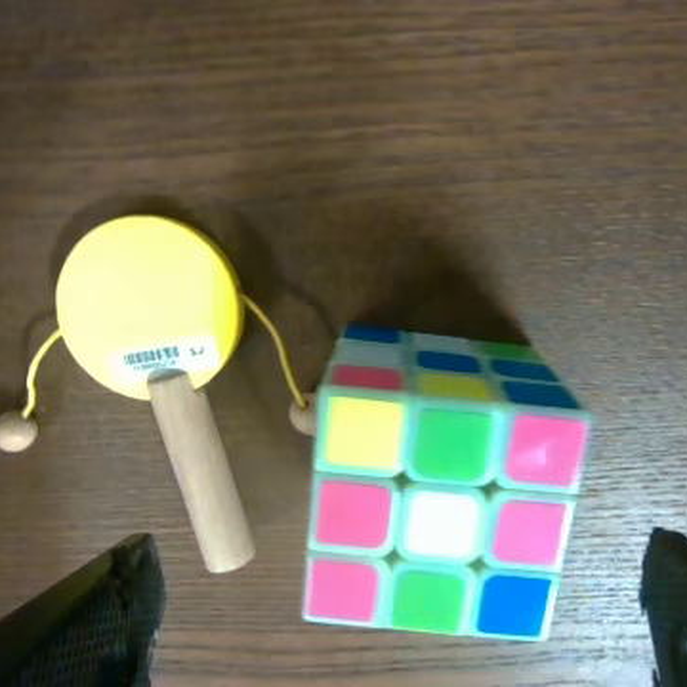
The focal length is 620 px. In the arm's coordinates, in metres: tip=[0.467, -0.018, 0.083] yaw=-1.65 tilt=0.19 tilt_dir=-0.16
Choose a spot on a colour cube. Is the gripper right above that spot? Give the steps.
Colour cube: at (451, 447)
Going straight down, the gripper lands at: (384, 468)
Gap right in the image ≈ 0.014 m
Gap up in the image ≈ 0.005 m
Image right, in the arm's axes = (cos(yaw), sin(yaw)) = (cos(-1.65), sin(-1.65)) = (-0.079, -0.997)
Image up, in the arm's axes = (-sin(yaw), cos(yaw)) = (0.997, -0.079)
Move = gap right * image right + gap up * image up = 0.014 * (-0.079, -0.997) + 0.005 * (0.997, -0.079) = (0.004, -0.014) m
Goal = tip + move = (0.467, -0.018) + (0.004, -0.014) = (0.471, -0.032) m
Length of the move = sqrt(0.004^2 + (-0.014)^2) = 0.015 m
Lined up (within 0.02 m)? 0.015 < 0.02, so yes
